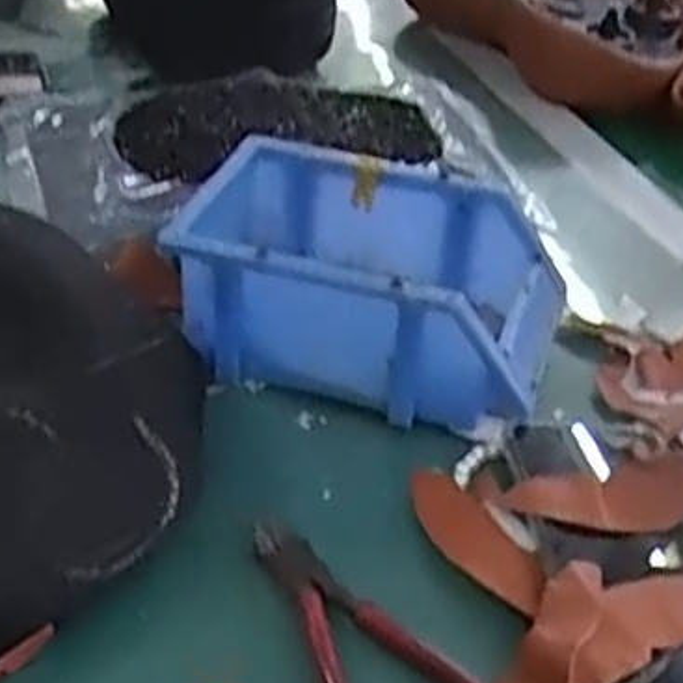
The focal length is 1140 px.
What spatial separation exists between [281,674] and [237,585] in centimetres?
4.1

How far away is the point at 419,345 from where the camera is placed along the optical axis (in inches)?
20.51

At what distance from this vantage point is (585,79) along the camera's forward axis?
89.8 centimetres

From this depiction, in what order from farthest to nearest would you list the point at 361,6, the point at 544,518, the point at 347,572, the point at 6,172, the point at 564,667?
1. the point at 361,6
2. the point at 6,172
3. the point at 347,572
4. the point at 544,518
5. the point at 564,667

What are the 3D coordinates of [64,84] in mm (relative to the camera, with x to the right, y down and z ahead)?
(-198, -183, 843)

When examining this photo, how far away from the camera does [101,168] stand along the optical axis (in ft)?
2.414

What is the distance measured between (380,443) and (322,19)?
496mm

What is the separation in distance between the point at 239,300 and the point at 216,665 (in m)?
0.174

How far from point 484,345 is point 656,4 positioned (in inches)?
22.17

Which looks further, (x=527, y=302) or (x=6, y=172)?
(x=6, y=172)

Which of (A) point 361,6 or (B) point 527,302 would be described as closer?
(B) point 527,302

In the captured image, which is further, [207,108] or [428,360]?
[207,108]

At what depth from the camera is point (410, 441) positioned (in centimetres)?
53.7

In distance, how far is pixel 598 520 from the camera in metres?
0.465

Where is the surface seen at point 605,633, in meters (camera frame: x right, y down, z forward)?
(0.097, 0.108, 0.412)

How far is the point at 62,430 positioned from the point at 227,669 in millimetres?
118

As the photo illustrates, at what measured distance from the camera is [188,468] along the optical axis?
466 mm

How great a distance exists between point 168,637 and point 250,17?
603mm

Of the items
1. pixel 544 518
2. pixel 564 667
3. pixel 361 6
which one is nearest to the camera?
pixel 564 667

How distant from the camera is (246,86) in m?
0.831

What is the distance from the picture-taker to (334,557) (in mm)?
514

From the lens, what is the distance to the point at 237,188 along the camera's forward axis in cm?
61.9

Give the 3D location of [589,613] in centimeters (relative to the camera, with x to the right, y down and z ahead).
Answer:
(9.2, 10.1, 41.8)
